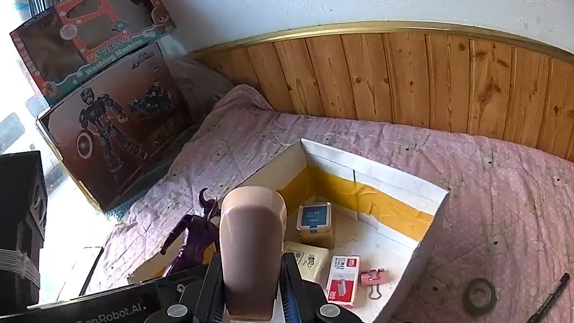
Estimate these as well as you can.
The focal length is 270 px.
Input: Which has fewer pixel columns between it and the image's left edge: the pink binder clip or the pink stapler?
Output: The pink stapler
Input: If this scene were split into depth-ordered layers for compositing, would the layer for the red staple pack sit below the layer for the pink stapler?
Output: Yes
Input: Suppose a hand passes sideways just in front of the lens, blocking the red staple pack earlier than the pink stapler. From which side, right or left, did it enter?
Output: Right
